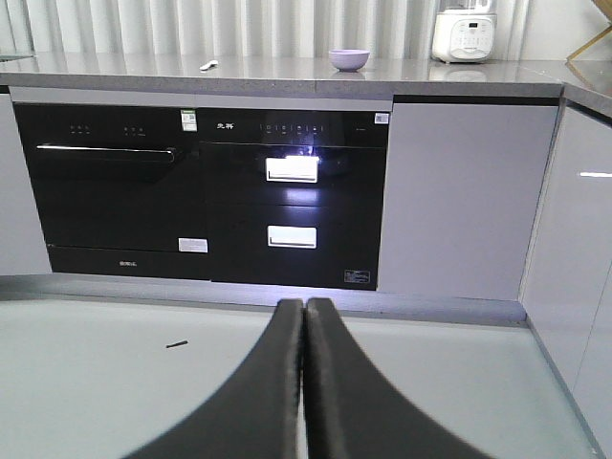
is the point at 143,23 closer than 10 feet to the camera
Answer in JSON.
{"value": true}
is the point at 422,26 closer than 3 feet to the camera
Answer in JSON.
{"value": false}
is the point at 199,127 closer than 7.3 feet to the camera
Answer in JSON.
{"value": true}
is the point at 205,295 closer than 4 feet to the camera
Answer in JSON.
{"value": false}
is the point at 582,32 closer than 3 feet to the camera
Answer in JSON.
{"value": false}
is the point at 557,312 closer than 10 feet to the camera
Answer in JSON.
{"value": true}
